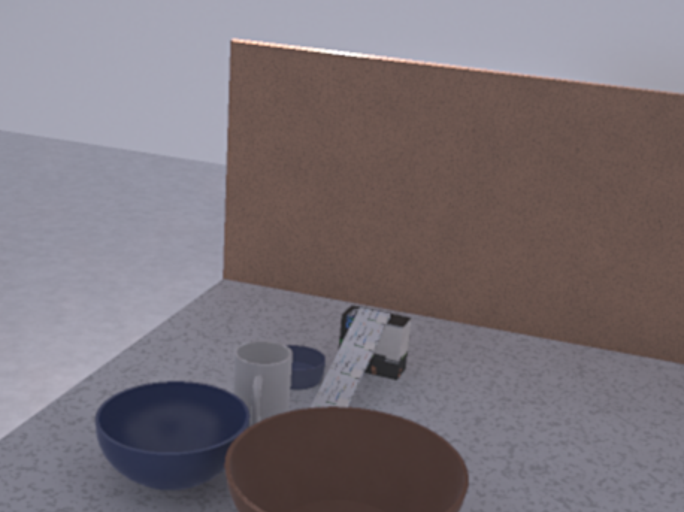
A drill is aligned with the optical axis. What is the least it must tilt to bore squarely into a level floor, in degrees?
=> 71 deg
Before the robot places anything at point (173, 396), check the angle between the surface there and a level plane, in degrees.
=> 80 deg
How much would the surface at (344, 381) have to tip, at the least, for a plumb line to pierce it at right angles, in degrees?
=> 25 deg
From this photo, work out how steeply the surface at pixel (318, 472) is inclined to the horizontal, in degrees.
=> 54 deg
